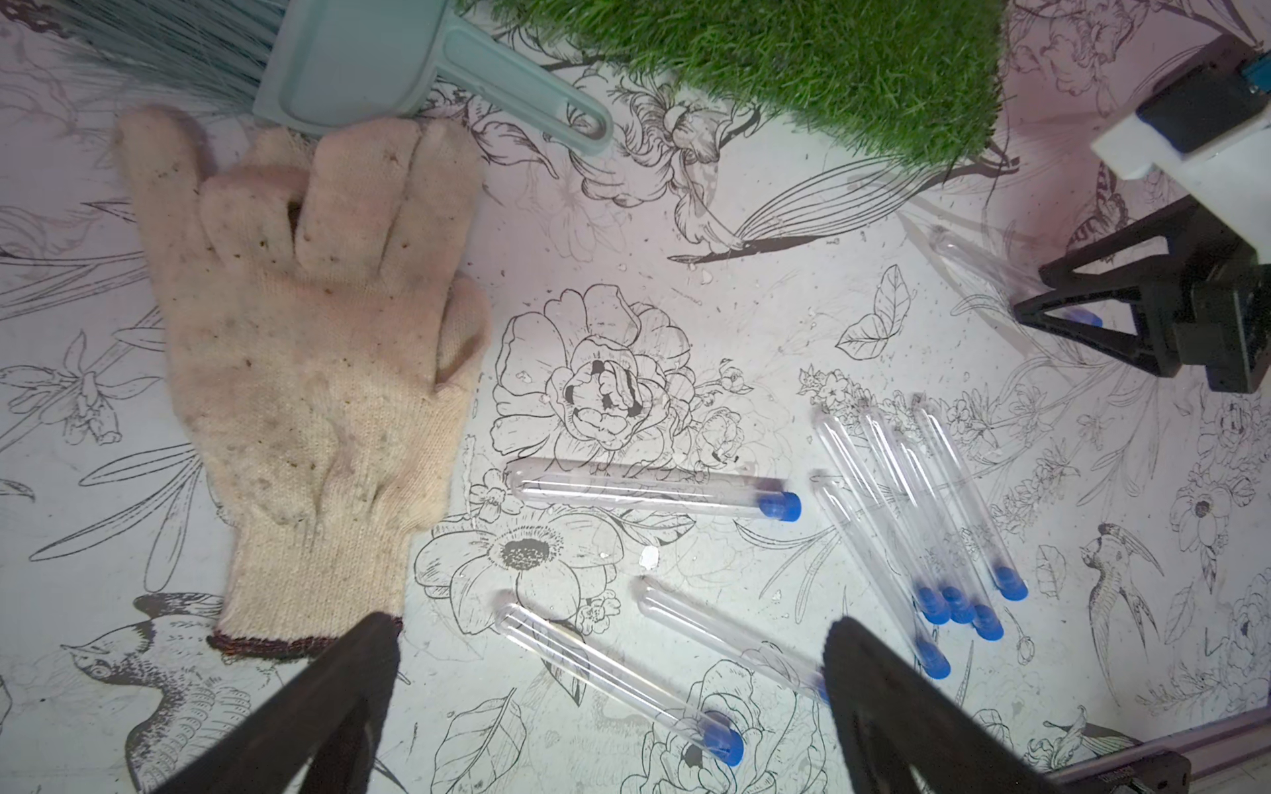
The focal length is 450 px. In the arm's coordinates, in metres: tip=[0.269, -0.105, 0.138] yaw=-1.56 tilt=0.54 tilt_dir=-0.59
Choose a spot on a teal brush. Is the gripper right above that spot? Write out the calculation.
Teal brush: at (384, 61)
Going straight down, the gripper lands at: (532, 496)
Error right in the image ≈ -0.057 m
Error up in the image ≈ 0.175 m
Image right, in the arm's axes = (cos(yaw), sin(yaw)) = (cos(-1.56), sin(-1.56)) = (0.011, -1.000)
Image up, in the arm's axes = (-sin(yaw), cos(yaw)) = (1.000, 0.011)
Move = error right · image right + error up · image up = -0.057 · (0.011, -1.000) + 0.175 · (1.000, 0.011) = (0.174, 0.059) m
Goal = tip + move = (0.269, -0.105) + (0.174, 0.059) = (0.443, -0.046) m
Distance to move = √(0.174² + 0.059²) = 0.184 m
Lined up (within 0.02 m)? 0.184 ≥ 0.02, so no
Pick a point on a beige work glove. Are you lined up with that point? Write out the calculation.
Beige work glove: at (310, 358)
Going straight down, the gripper lands at: (532, 496)
Error right in the image ≈ -0.086 m
Error up in the image ≈ 0.061 m
Image right, in the arm's axes = (cos(yaw), sin(yaw)) = (cos(-1.56), sin(-1.56)) = (0.011, -1.000)
Image up, in the arm's axes = (-sin(yaw), cos(yaw)) = (1.000, 0.011)
Move = error right · image right + error up · image up = -0.086 · (0.011, -1.000) + 0.061 · (1.000, 0.011) = (0.060, 0.087) m
Goal = tip + move = (0.269, -0.105) + (0.060, 0.087) = (0.329, -0.018) m
Distance to move = √(0.060² + 0.087²) = 0.106 m
Lined up (within 0.02 m)? 0.106 ≥ 0.02, so no
